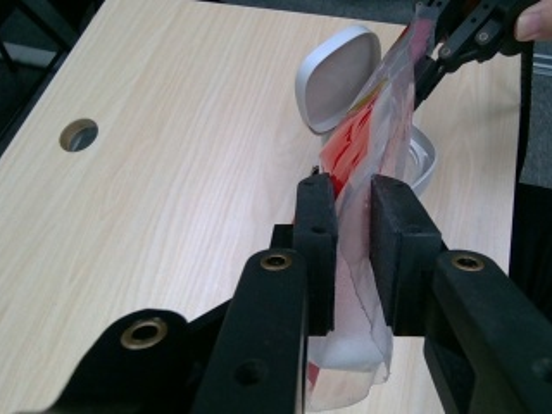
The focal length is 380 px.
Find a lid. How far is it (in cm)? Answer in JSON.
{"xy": [337, 68], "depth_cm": 27.1}
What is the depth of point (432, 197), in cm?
39.3
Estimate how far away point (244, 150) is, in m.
0.43
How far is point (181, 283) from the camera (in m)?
0.38
